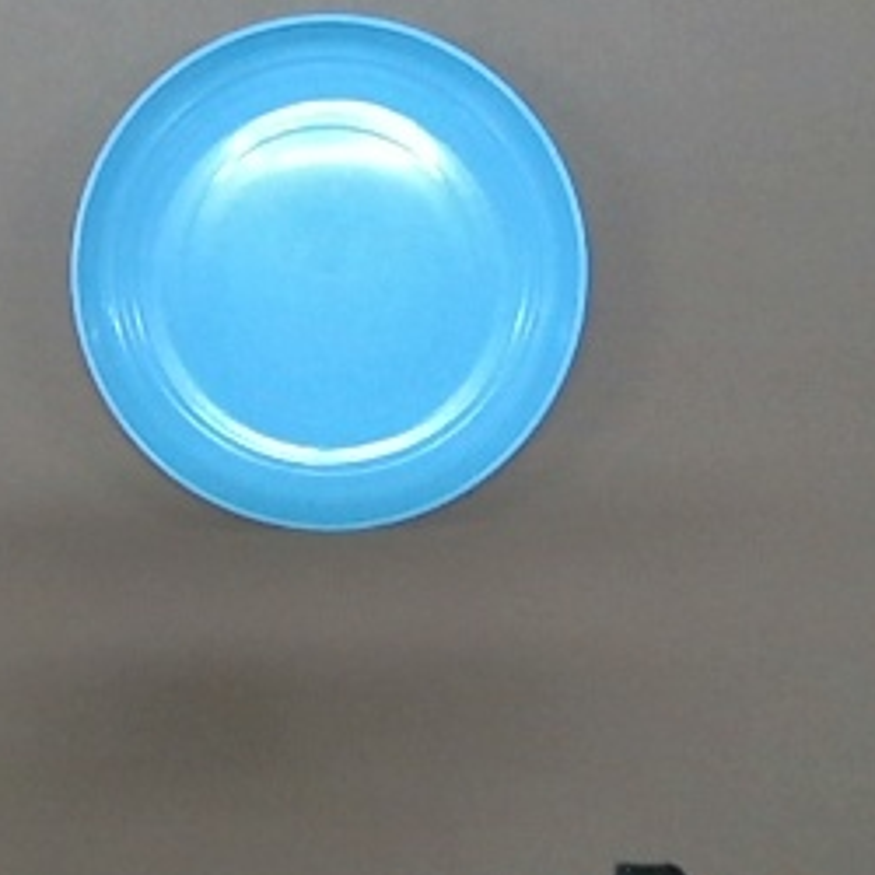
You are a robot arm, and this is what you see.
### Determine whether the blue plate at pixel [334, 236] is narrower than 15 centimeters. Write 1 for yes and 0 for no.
0

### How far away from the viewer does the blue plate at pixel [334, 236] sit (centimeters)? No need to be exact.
54 centimeters

